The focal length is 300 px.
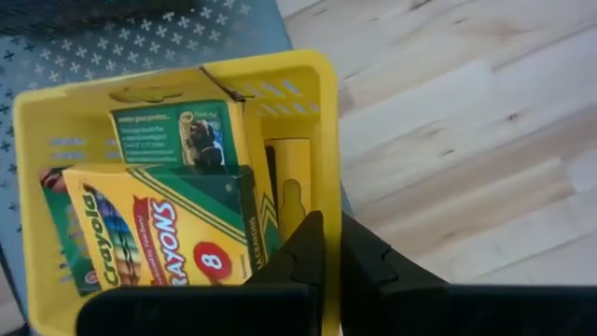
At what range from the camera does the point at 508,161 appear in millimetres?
332

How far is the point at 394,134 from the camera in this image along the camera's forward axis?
13.32 inches

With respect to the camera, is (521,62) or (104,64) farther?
(521,62)

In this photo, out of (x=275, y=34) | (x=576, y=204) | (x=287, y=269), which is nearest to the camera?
(x=287, y=269)

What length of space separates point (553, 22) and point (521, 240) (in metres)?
0.242

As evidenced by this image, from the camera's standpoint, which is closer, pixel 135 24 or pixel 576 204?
pixel 135 24

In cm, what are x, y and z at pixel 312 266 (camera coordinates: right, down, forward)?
(0.2, 2.1, 6.5)

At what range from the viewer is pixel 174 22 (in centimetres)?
19.3

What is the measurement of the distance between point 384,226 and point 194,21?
0.886 feet

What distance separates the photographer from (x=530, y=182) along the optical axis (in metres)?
0.330

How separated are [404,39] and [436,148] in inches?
5.02

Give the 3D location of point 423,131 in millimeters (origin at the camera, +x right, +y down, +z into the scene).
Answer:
(138, -44, 337)

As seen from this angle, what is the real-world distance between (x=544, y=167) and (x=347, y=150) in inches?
8.56

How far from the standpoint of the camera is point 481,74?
333mm

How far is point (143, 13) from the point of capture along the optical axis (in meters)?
0.192

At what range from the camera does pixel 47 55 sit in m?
0.196

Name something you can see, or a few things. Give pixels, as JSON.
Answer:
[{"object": "yellow perforated plastic tray", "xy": [308, 84]}]

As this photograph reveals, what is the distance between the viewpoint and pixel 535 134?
33.0 cm
